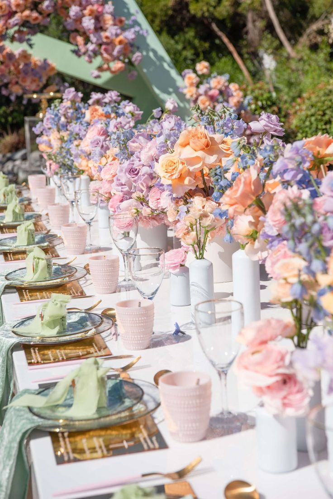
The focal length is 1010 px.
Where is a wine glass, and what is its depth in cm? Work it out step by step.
Position in the image: (221, 350)
Opposite edges: (216, 300), (229, 433)
Size in the image = √((229 - 216)² + (433 - 300)²) = 134 px
Physical size ≈ 22.5 cm
Depth = focal length · physical size / size in the image = 1010 · 22.5 / 134 = 169.6 cm
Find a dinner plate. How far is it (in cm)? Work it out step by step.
Position in the image: (113, 406)
Opposite edges: (33, 414), (142, 392)
Size in the image = √((142 - 33)² + (414 - 392)²) = 111 px
Physical size ≈ 19.6 cm
Depth = focal length · physical size / size in the image = 1010 · 19.6 / 111 = 178.3 cm
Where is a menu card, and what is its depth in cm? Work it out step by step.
Position in the image: (65, 351)
Opposite edges: (26, 356), (107, 346)
Size in the image = √((107 - 26)² + (356 - 346)²) = 82 px
Physical size ≈ 16.9 cm
Depth = focal length · physical size / size in the image = 1010 · 16.9 / 82 = 208.2 cm
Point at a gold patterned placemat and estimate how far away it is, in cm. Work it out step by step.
Position in the image: (107, 441)
Opposite edges: (54, 449), (161, 434)
Size in the image = √((161 - 54)² + (449 - 434)²) = 108 px
Physical size ≈ 18.2 cm
Depth = focal length · physical size / size in the image = 1010 · 18.2 / 108 = 170.2 cm
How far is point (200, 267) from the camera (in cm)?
227.3
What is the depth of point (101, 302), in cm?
249.6
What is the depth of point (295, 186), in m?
1.753
